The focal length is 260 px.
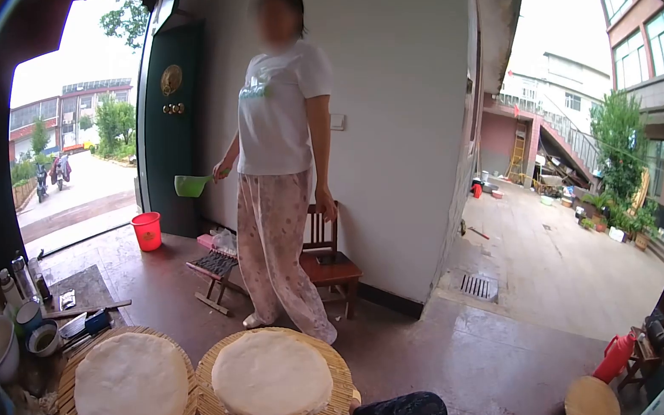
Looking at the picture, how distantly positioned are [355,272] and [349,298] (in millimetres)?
185

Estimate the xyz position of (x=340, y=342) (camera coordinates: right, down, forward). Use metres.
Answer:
(0.037, 0.704, 1.236)

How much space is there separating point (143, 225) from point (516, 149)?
735.2cm

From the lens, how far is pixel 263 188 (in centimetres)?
88.8

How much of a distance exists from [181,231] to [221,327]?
138.5 centimetres

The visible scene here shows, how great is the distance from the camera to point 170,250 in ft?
6.866

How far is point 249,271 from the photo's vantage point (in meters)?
1.149

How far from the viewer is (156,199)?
2300mm

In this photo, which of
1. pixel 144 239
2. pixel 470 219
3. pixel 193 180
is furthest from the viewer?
pixel 470 219

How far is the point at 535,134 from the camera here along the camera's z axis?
422.0 centimetres

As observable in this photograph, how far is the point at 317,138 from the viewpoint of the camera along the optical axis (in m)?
0.887

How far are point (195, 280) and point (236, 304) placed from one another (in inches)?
19.12

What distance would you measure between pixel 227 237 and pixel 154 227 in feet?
2.546

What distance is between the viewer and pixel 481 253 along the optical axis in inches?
90.89

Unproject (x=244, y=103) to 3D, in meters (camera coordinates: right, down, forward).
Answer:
(-0.321, -0.380, 0.865)

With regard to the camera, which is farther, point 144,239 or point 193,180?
point 144,239

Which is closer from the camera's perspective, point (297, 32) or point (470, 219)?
point (297, 32)

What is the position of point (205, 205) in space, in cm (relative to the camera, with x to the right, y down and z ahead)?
(-111.0, -3.3, 211.4)

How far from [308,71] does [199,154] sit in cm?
159.8

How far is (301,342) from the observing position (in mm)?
778

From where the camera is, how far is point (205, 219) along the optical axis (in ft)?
7.285

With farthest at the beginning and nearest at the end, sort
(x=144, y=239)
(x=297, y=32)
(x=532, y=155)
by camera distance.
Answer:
1. (x=532, y=155)
2. (x=144, y=239)
3. (x=297, y=32)

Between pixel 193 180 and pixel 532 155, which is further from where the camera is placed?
pixel 532 155
